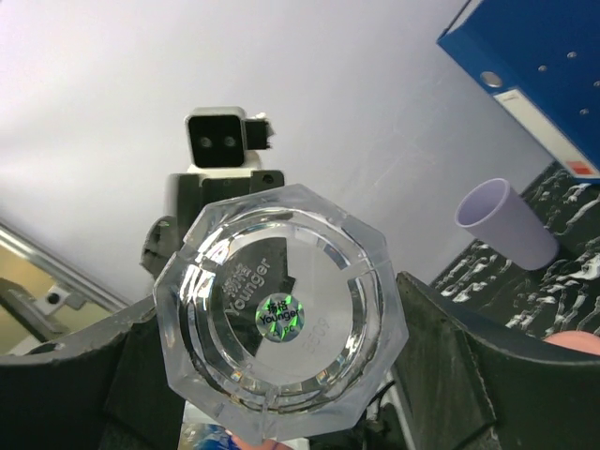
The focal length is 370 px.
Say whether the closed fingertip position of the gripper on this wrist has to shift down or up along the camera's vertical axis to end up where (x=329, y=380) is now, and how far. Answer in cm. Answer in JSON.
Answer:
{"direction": "down", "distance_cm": 2.4}

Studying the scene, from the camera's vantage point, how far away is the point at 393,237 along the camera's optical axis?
2.356 ft

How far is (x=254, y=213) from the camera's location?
109 mm

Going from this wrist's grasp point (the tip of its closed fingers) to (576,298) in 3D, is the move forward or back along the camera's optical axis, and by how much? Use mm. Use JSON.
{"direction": "forward", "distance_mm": 300}

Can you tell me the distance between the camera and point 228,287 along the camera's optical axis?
109 millimetres

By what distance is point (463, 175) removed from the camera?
2.223 feet

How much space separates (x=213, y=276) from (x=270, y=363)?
0.03m

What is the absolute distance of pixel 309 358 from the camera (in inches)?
4.19

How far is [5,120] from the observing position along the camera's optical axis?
2.212 ft

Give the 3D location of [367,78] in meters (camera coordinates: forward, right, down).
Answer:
(0.632, 0.109, -0.260)

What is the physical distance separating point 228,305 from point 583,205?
608 mm

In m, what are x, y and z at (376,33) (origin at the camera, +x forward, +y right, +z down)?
(0.610, 0.122, -0.328)

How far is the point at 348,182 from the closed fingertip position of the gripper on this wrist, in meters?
0.56

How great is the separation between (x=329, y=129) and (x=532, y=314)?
42.8cm

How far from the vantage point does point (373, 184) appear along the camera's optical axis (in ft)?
2.26

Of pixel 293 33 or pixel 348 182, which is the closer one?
pixel 293 33

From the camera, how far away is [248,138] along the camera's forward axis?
0.27m

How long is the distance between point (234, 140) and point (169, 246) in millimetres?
114

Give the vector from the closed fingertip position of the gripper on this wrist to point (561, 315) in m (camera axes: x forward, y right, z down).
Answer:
(0.303, 0.322, 0.088)

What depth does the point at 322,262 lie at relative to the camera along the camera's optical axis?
0.11 meters

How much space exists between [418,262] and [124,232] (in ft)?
1.95

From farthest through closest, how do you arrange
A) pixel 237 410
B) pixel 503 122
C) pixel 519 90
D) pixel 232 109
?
pixel 503 122, pixel 519 90, pixel 232 109, pixel 237 410

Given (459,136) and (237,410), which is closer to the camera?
(237,410)

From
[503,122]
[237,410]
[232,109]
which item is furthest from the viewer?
[503,122]

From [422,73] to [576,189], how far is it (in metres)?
0.31

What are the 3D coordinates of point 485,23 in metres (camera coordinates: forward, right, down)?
(0.440, 0.220, -0.249)

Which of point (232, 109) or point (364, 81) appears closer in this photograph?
point (232, 109)
